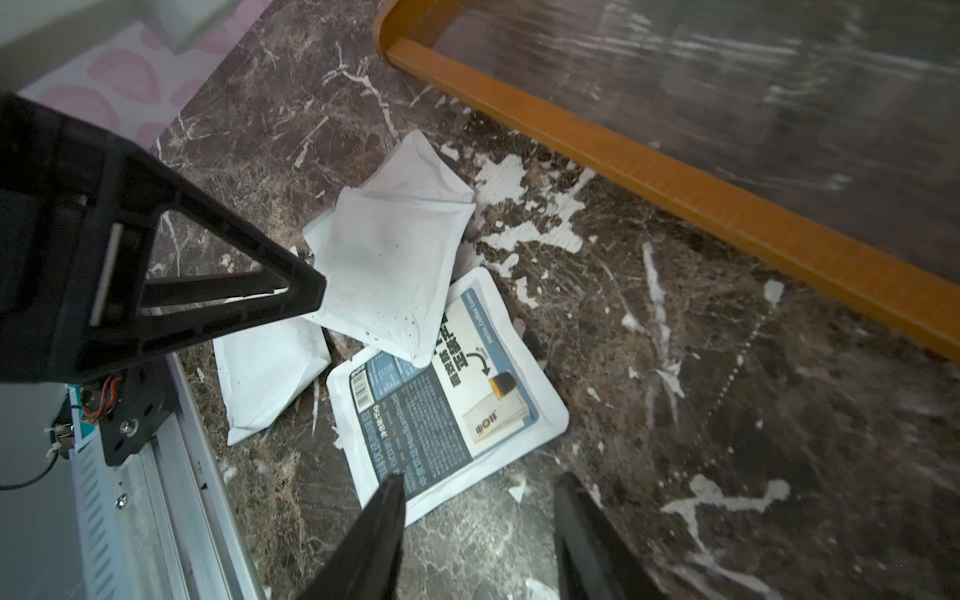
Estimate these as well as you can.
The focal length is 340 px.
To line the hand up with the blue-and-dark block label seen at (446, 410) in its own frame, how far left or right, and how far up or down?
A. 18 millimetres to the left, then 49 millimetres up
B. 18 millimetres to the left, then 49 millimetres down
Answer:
B.
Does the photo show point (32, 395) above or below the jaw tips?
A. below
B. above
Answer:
B.
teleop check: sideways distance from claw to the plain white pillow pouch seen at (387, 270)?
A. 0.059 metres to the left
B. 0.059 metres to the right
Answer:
A.
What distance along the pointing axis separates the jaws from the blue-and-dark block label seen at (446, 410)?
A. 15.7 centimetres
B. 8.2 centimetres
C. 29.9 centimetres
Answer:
B.
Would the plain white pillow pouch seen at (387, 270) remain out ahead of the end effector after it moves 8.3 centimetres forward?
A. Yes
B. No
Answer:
A.
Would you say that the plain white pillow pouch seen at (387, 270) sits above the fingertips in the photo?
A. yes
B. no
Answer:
A.
